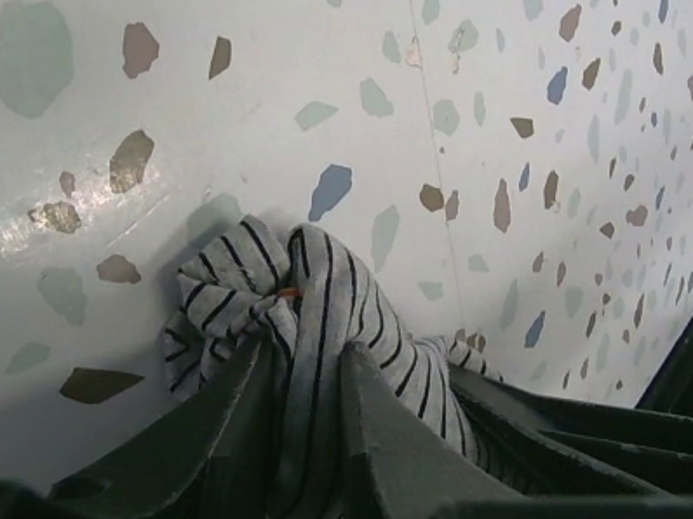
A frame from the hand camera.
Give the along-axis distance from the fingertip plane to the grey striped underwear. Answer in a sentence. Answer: That'd be 0.012 metres.
